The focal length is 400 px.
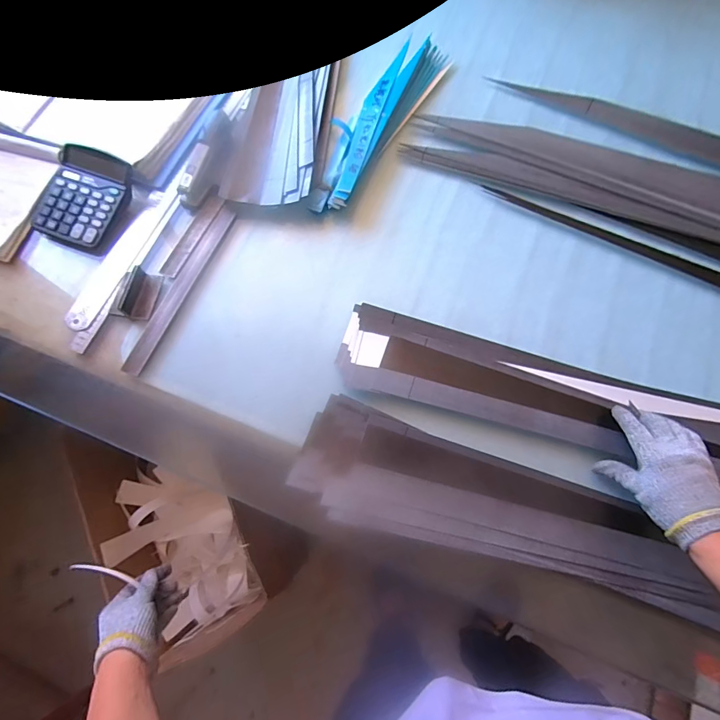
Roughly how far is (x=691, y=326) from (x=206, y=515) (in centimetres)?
101.9

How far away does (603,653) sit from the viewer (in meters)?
0.887

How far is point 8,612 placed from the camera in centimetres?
108.9

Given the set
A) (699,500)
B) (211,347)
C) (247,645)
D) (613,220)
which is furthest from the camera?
(247,645)

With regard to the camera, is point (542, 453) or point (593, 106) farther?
point (593, 106)

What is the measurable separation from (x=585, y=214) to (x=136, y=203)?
717mm

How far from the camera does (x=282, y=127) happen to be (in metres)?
0.673

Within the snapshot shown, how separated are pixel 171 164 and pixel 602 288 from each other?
70.9 centimetres

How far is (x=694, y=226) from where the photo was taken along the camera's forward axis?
63.0 cm

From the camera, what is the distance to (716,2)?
0.835m

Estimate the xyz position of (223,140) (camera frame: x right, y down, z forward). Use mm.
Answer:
(-229, -368, 664)

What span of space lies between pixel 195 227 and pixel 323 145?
0.854ft

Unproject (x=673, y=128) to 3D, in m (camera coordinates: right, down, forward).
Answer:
(0.539, -0.398, 0.681)

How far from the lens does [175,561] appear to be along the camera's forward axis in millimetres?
891

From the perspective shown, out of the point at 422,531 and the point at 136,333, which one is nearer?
the point at 422,531

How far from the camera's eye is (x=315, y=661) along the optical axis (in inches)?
43.47

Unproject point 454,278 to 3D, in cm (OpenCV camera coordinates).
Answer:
(14.5, -12.5, 60.7)

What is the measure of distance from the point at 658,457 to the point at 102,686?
2.033 feet

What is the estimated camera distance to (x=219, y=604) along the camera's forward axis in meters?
0.859

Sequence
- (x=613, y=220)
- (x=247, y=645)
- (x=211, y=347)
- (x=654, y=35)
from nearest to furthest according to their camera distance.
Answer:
(x=211, y=347) < (x=613, y=220) < (x=654, y=35) < (x=247, y=645)

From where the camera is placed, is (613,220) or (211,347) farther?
(613,220)

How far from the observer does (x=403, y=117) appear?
2.287ft

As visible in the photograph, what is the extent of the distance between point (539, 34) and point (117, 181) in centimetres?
86.9
